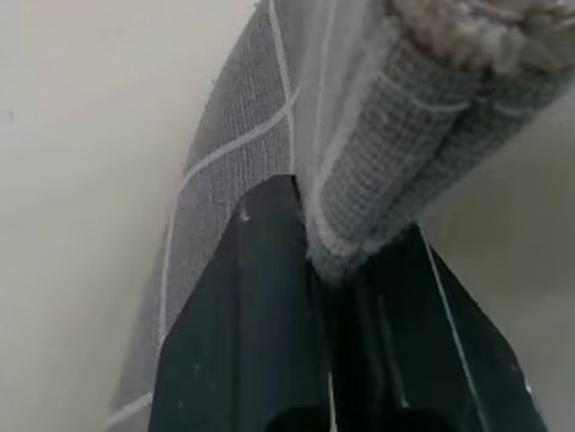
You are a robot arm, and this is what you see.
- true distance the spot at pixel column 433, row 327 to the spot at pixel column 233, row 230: 0.022 m.
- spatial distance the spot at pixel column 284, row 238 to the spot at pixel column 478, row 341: 0.020 m.
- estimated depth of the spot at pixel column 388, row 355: 0.063 m.
